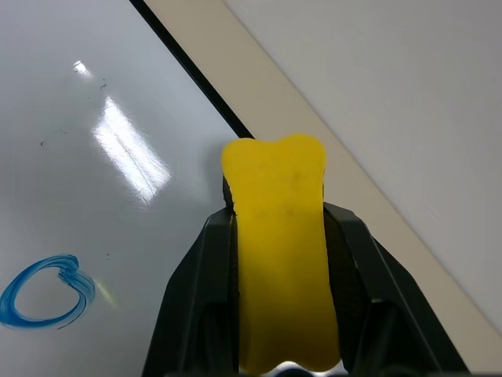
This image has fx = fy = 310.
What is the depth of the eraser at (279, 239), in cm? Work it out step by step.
True size ≈ 5.9 cm
Endpoints: (272, 141), (288, 359)
Size in pixels = √((288 - 272)² + (359 - 141)²) = 219 px
Depth = focal length × true size / size in pixels = 310 × 5.9 / 219 = 8.4 cm
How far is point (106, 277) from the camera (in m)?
0.102
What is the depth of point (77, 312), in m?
0.099
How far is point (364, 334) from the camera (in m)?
0.064
